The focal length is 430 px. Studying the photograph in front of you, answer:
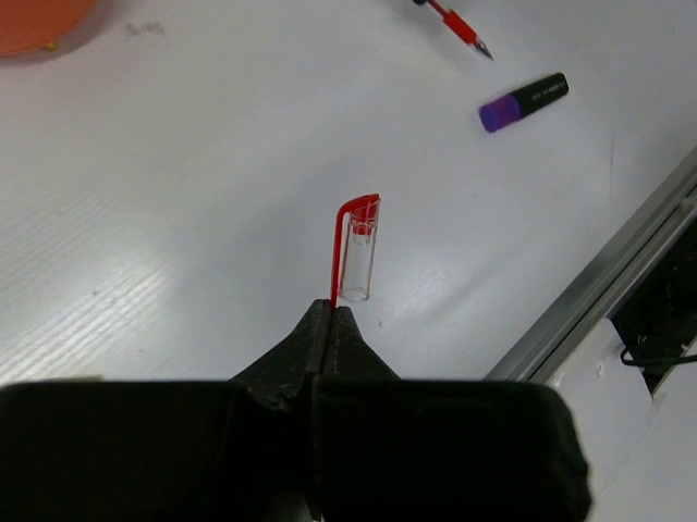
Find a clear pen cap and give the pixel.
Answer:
(358,256)

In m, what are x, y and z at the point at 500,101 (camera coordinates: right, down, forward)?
(0.135, -0.146, 0.379)

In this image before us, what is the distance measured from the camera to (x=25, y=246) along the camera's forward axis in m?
0.27

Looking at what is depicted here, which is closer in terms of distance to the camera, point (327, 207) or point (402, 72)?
point (327, 207)

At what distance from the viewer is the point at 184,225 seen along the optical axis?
29.9 cm

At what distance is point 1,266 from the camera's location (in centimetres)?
26.1

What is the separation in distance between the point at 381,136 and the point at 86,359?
271 millimetres

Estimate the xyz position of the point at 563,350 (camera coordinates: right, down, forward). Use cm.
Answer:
(21.5, 8.6, 42.6)

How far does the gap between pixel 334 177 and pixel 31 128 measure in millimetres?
203

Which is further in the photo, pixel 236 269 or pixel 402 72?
pixel 402 72

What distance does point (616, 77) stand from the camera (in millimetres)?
451

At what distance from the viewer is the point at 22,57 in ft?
0.87

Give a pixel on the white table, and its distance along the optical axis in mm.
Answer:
[163,196], 294 mm

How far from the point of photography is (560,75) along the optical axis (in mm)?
409

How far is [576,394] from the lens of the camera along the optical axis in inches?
16.77

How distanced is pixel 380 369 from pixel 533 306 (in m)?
0.37

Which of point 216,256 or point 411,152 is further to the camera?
point 411,152

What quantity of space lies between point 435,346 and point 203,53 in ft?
0.96

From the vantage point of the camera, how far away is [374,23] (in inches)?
13.78
